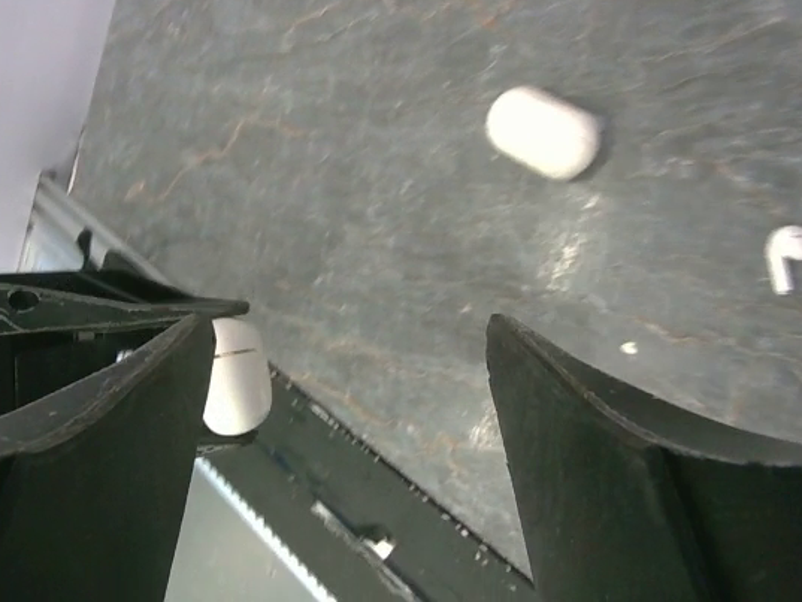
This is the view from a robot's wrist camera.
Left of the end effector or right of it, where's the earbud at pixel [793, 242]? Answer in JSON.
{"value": "right"}
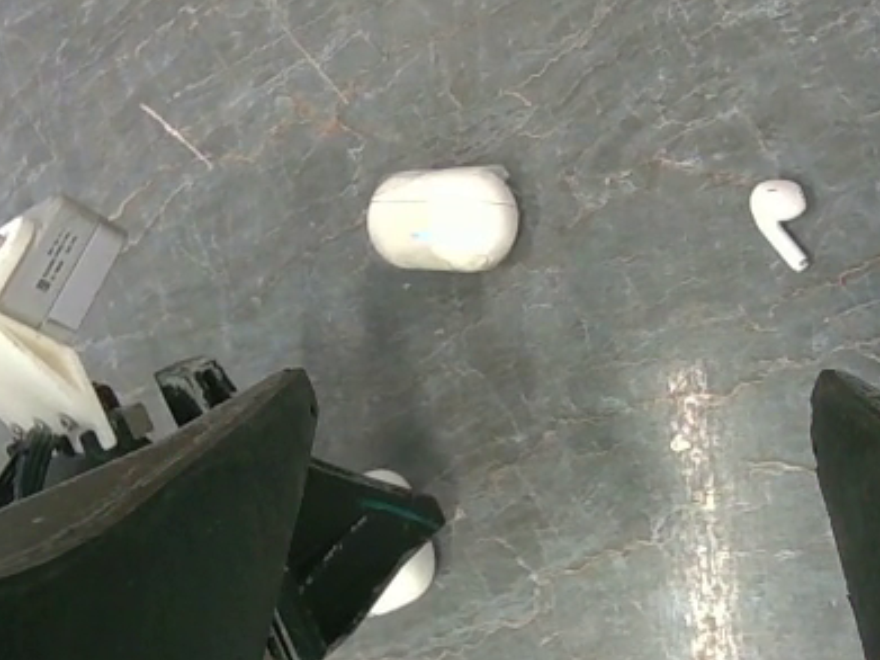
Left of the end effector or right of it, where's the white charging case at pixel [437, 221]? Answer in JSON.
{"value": "left"}
